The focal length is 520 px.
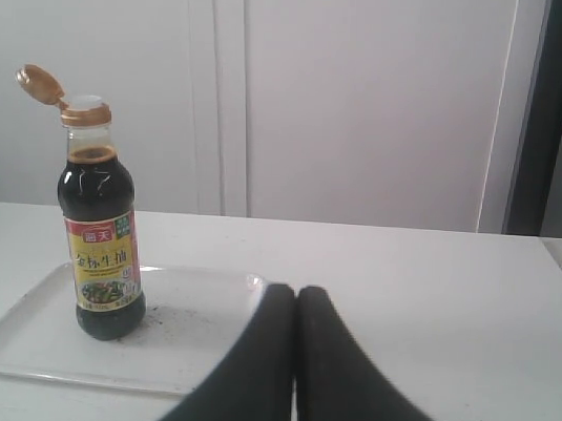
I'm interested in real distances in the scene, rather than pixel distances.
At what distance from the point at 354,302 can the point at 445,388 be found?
147 mm

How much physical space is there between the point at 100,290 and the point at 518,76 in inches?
35.88

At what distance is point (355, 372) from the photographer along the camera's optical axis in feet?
0.269

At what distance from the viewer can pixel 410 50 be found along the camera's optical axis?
1039 millimetres

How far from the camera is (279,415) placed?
2.75 inches

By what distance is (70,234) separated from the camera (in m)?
0.486

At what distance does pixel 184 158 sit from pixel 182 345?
0.743m

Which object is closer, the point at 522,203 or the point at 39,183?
the point at 522,203

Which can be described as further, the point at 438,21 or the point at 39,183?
the point at 39,183

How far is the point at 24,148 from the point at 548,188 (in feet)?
3.928

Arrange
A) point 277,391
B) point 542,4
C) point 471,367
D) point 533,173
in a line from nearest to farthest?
point 277,391
point 471,367
point 542,4
point 533,173

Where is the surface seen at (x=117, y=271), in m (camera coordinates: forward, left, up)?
(0.503, 0.156, -0.058)

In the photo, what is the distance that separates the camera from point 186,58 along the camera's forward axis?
1111 millimetres

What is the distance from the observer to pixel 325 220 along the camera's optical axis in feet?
4.042

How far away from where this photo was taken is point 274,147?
116.6cm

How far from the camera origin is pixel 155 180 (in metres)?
1.243

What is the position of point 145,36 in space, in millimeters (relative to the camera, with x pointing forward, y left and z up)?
(1108, 290, 374)

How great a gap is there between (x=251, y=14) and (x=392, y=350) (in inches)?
30.68

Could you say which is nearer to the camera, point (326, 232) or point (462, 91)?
point (326, 232)

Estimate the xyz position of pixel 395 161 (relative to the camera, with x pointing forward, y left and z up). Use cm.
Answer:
(114.3, -25.5, 11.0)

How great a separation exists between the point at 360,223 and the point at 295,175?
0.633 ft

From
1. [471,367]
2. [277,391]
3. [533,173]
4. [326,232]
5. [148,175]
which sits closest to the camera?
[277,391]

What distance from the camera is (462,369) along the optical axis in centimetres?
49.3
